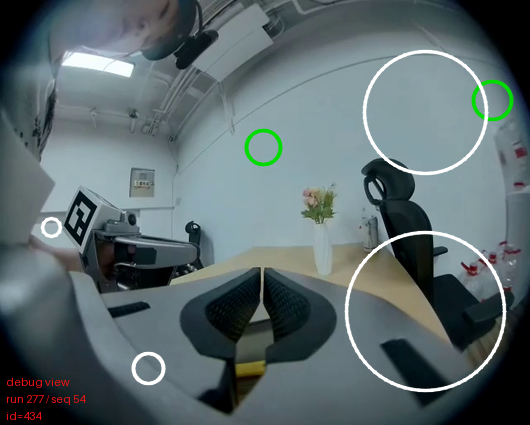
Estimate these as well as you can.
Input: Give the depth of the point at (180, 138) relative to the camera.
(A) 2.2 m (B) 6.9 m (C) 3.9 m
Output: A
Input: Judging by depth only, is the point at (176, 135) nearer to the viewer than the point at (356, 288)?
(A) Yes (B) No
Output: B
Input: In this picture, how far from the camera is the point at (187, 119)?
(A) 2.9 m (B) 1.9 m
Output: B
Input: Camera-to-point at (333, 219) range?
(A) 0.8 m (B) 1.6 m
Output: A
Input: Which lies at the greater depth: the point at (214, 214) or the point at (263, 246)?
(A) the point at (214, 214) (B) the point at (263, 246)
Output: A
